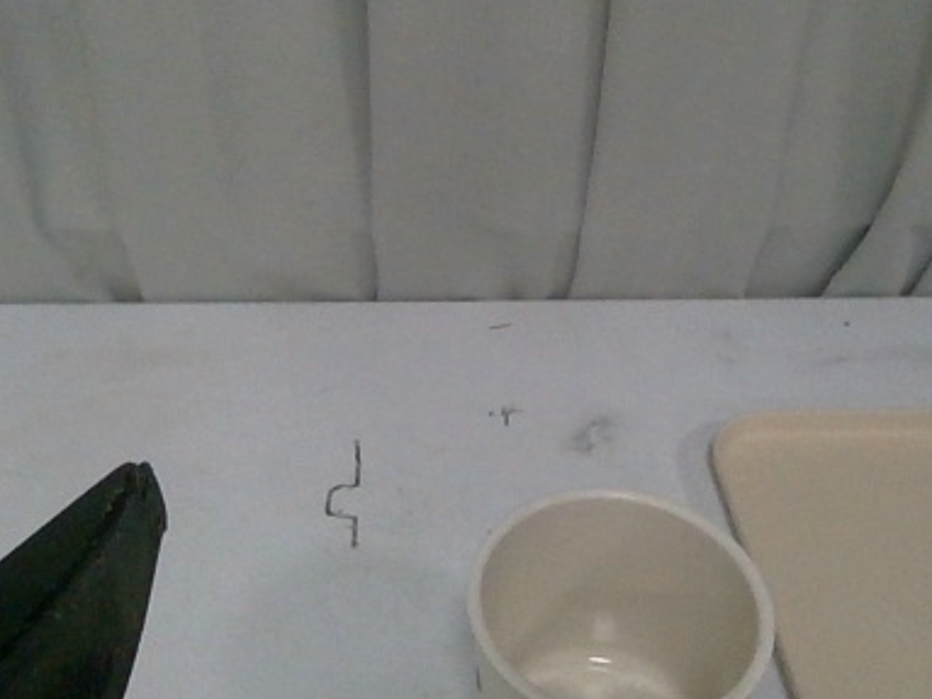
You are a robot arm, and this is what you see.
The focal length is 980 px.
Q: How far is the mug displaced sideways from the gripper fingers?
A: Around 57 mm right.
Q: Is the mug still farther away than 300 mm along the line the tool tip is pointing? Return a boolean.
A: False
